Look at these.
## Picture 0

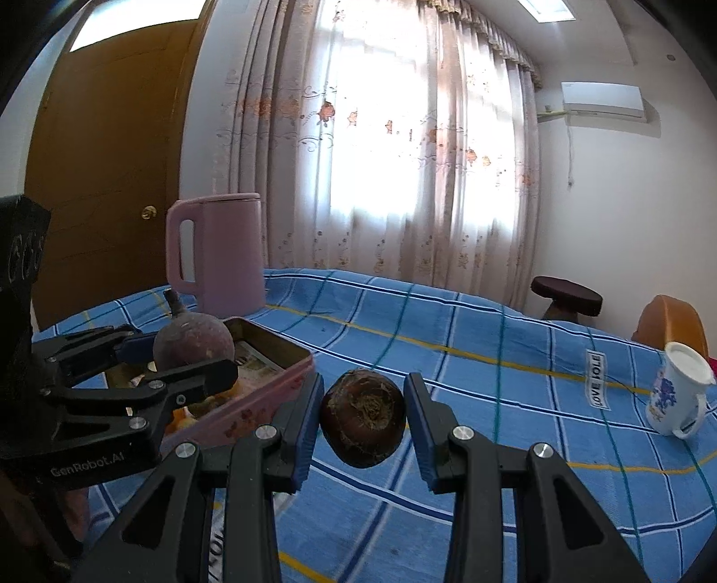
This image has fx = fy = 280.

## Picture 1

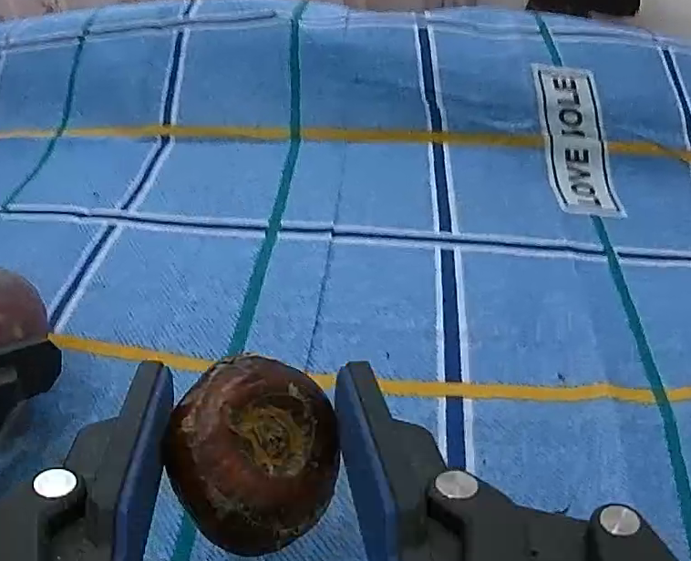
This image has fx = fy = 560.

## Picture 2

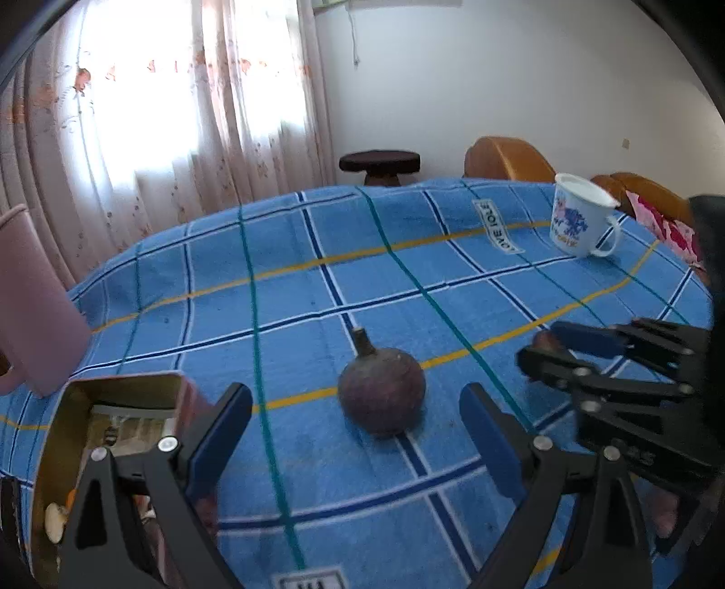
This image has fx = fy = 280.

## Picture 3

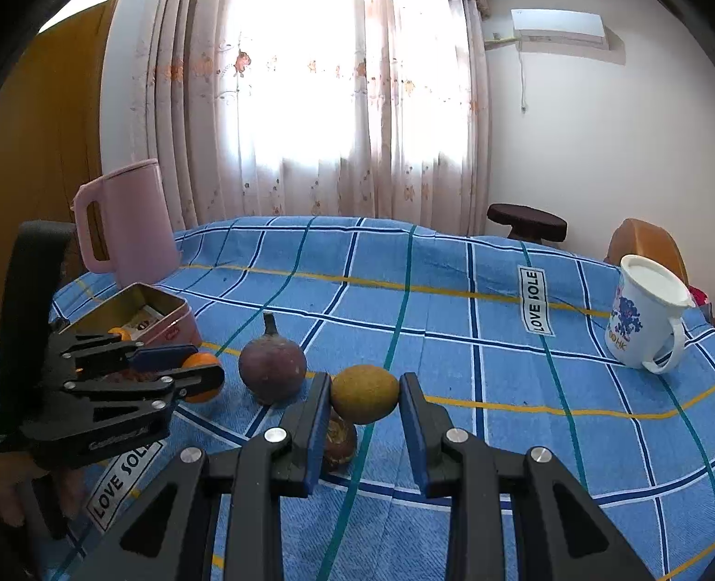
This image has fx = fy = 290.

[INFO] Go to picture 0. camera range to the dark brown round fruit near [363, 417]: 10.3 centimeters
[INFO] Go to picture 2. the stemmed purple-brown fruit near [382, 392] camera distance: 13.3 centimeters
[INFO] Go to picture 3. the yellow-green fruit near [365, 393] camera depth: 10.4 centimeters
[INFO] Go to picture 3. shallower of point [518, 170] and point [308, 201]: point [308, 201]
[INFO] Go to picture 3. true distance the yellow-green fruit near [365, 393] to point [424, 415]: 2.7 centimeters
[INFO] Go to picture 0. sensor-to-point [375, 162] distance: 116.4 centimeters
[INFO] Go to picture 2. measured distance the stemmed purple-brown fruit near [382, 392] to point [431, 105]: 247.4 centimeters
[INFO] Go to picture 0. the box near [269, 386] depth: 21.8 centimeters
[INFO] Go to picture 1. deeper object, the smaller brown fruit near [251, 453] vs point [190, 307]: point [190, 307]
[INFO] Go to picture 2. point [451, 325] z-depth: 21.6 centimeters
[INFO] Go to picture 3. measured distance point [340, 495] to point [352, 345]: 13.9 centimeters
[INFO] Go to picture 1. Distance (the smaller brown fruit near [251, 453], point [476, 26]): 28.0 centimeters
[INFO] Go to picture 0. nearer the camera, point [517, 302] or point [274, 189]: point [274, 189]
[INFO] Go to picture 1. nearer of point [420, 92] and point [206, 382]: point [206, 382]
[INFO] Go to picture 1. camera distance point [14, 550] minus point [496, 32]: -23.7 centimeters
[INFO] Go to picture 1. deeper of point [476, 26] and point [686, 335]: point [476, 26]
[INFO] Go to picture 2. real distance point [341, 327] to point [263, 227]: 16.4 centimeters
